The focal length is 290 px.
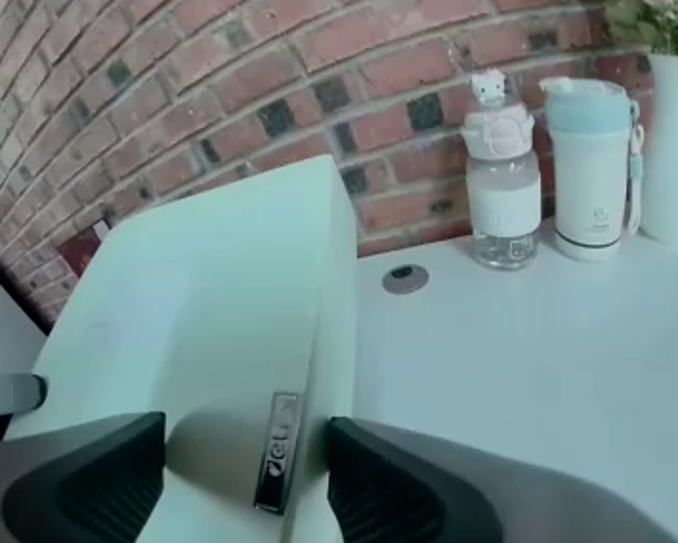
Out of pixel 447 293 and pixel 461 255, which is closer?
pixel 447 293

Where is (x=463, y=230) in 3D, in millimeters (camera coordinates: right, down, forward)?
(181, -58, 427)

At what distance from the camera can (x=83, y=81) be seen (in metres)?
0.279

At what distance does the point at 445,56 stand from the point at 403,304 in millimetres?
290

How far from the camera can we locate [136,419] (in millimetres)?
69

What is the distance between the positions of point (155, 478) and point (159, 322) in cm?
6.3

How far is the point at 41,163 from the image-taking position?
1.144 feet

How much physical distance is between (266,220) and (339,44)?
29.4 cm

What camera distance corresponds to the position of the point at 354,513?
0.235 feet

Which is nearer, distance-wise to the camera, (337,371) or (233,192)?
(337,371)

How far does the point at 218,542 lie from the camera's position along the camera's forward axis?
6.1cm

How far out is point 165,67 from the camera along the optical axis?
29.0 centimetres

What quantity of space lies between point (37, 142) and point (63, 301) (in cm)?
51.0

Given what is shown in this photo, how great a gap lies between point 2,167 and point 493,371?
0.929 metres

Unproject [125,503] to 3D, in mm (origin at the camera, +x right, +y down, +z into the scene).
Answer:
(-52, 64, 50)

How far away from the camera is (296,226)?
0.401 feet

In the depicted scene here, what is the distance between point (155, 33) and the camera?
260mm

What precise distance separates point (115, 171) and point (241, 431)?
0.502 meters

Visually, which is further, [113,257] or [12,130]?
[12,130]

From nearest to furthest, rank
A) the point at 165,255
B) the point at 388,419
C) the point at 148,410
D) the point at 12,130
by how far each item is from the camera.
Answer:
1. the point at 148,410
2. the point at 165,255
3. the point at 388,419
4. the point at 12,130

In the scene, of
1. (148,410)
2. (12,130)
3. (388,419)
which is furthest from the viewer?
(12,130)

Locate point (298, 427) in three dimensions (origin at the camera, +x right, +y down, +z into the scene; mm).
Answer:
(-10, 47, 81)

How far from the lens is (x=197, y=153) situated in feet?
1.205
